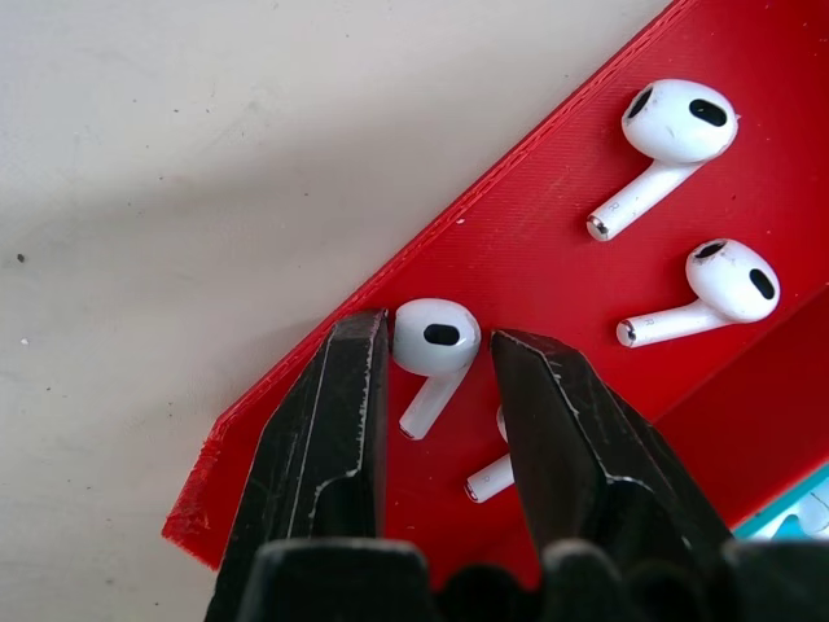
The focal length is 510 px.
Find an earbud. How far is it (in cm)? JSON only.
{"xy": [678, 122], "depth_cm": 8.8}
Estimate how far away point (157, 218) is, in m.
0.092
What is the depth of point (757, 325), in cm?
11.9
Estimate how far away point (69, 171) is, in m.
0.088
